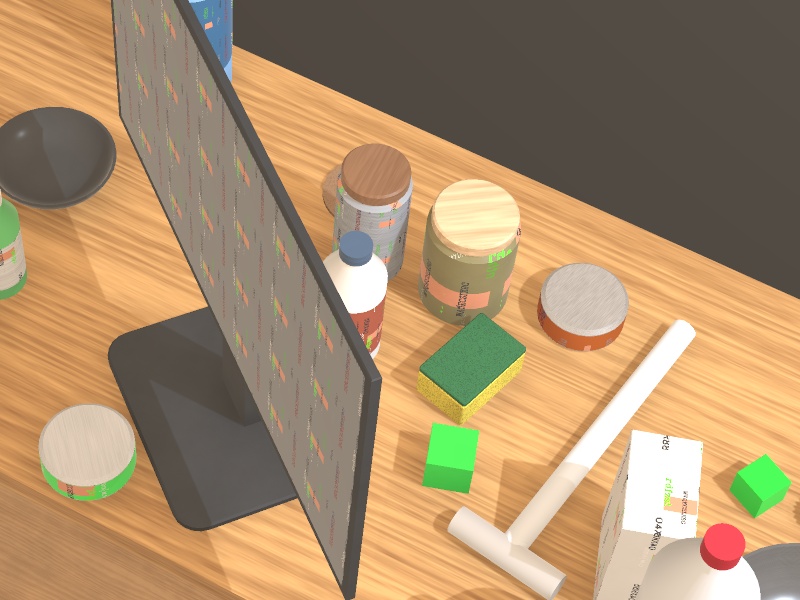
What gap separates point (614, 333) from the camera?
1.816 meters

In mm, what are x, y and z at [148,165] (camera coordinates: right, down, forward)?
(-228, -122, 1731)

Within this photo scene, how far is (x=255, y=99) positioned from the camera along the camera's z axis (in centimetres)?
197.4

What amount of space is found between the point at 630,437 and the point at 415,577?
23.5 cm

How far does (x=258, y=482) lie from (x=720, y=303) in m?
0.497

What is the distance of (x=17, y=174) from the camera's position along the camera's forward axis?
189.1cm

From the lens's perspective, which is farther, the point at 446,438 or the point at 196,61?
the point at 446,438

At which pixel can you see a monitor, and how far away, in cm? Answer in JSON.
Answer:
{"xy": [250, 304], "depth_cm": 151.6}

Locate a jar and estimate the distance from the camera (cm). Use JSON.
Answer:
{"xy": [375, 201], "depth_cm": 173.8}

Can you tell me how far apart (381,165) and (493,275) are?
145mm

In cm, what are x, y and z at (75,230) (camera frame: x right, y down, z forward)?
(-31.7, -6.8, 186.3)

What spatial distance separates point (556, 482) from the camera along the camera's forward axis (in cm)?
171.4

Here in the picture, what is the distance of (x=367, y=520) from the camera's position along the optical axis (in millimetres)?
1707

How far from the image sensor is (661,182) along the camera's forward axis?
7.561 feet

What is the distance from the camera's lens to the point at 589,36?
2178 mm

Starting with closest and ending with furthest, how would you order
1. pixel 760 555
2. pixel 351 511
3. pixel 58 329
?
pixel 351 511 → pixel 760 555 → pixel 58 329

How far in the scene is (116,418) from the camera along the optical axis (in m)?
1.707

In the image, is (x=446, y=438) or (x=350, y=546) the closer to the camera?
(x=350, y=546)

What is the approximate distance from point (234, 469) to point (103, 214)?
0.321 m
